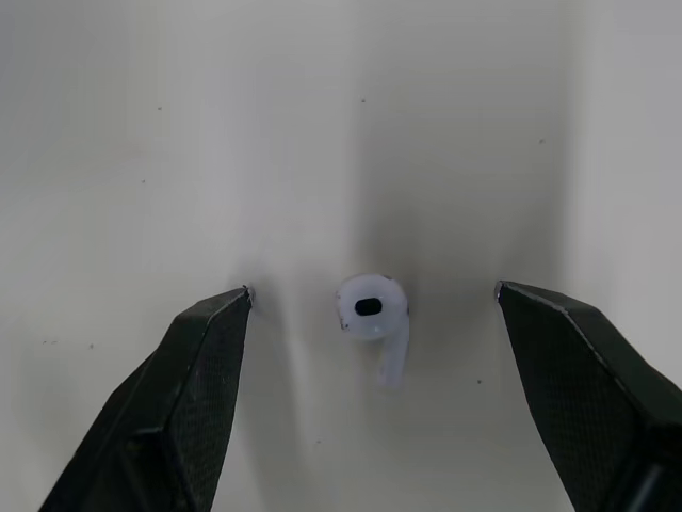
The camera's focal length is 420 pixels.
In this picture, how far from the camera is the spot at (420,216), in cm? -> 9.7 cm.
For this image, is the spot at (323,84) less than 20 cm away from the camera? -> Yes.
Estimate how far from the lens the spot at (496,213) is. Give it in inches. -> 3.8 in.
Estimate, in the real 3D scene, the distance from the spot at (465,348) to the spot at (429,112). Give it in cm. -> 5.7 cm.
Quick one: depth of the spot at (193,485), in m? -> 0.065 m.
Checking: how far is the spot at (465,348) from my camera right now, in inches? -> 4.1 in.
